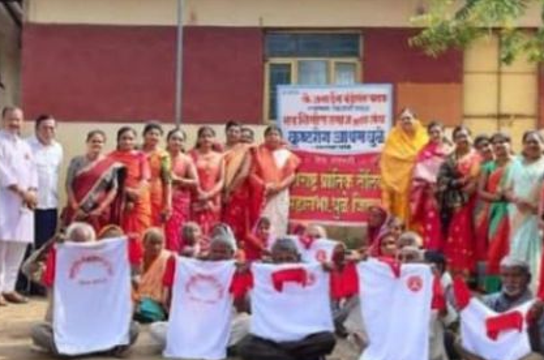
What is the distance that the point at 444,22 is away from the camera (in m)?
9.87

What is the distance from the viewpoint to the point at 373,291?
6.40 metres

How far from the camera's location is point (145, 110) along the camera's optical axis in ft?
43.6

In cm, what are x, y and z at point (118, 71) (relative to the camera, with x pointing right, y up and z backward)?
(-216, 153, -1324)

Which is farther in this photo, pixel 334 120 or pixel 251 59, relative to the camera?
pixel 251 59

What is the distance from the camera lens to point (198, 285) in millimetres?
6944

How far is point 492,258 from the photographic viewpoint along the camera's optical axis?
30.6 ft

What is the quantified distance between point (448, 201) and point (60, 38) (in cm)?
633

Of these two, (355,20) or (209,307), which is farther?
(355,20)

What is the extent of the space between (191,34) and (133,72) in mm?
964

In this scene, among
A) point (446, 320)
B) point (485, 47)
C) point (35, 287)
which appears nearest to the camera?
point (446, 320)

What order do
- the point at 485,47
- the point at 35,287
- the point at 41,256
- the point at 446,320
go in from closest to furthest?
the point at 446,320
the point at 41,256
the point at 35,287
the point at 485,47

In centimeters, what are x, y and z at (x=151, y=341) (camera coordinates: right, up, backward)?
(-94, -126, -735)

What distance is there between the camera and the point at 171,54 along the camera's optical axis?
13.2 meters

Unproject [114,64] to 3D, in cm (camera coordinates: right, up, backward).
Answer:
(-222, 162, -1324)

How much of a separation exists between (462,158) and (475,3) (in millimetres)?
2171

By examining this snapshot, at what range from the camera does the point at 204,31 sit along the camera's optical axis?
520 inches

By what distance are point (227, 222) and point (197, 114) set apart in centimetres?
348

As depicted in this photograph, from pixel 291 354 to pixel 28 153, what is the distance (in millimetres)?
4159

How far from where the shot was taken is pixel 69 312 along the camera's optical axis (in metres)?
6.90

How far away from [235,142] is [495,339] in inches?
185

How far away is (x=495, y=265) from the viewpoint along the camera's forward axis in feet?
30.6

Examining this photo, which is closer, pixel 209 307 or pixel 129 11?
pixel 209 307
